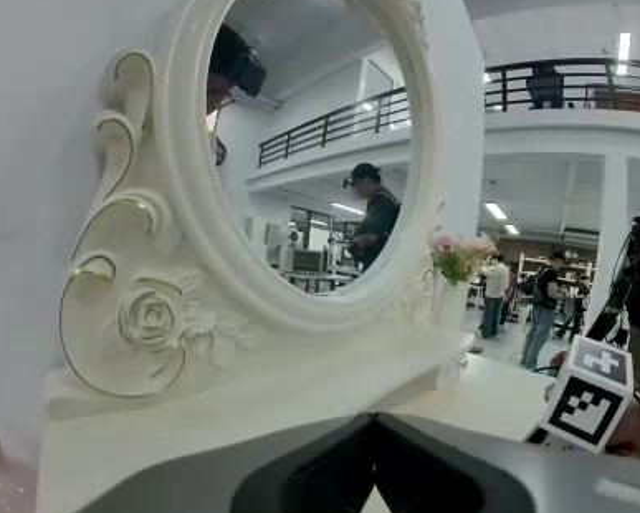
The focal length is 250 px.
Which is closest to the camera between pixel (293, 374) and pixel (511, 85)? pixel (293, 374)
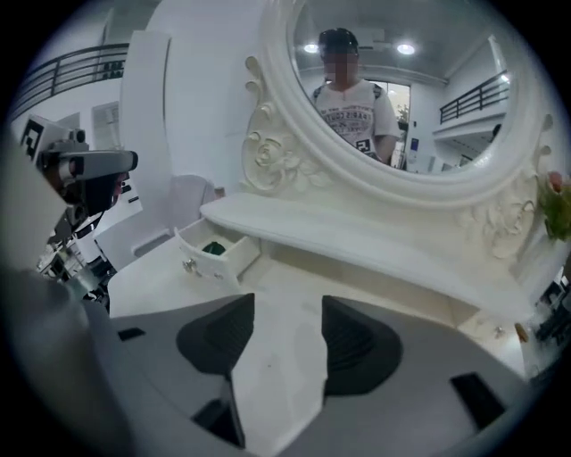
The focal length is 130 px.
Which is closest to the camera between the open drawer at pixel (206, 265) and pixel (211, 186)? the open drawer at pixel (206, 265)
